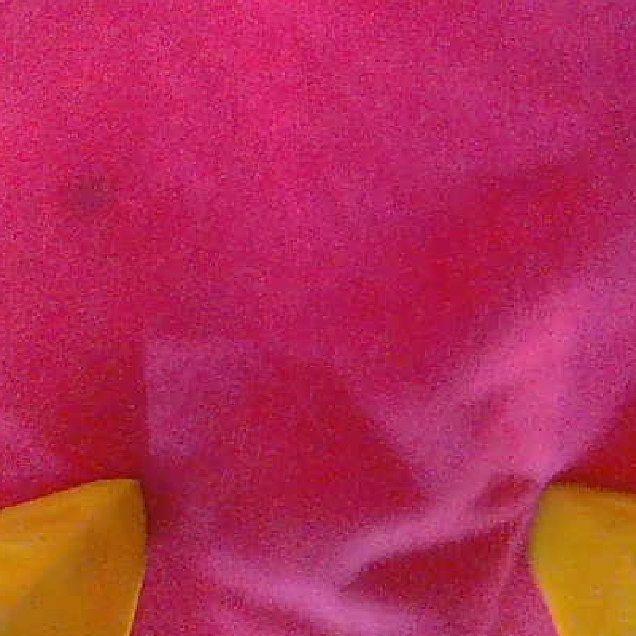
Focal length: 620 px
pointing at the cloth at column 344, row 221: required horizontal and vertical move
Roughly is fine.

left by 0 in, then up by 2 in

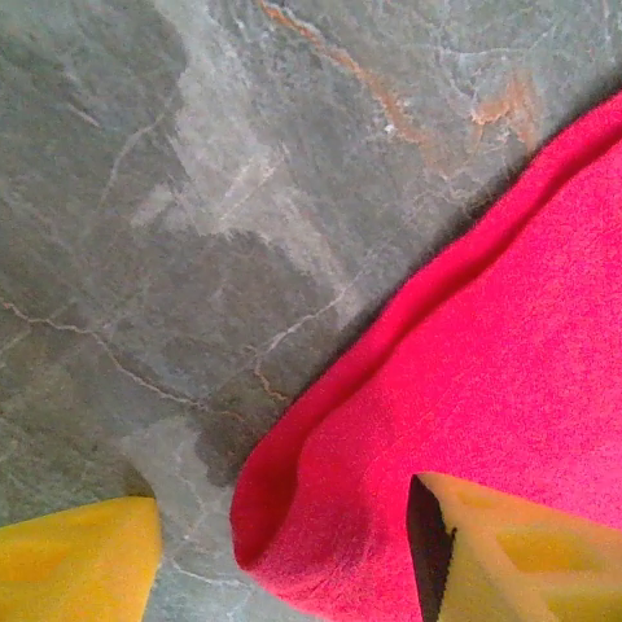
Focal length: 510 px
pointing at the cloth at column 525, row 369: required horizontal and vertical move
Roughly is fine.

right by 2 in, then up by 1 in

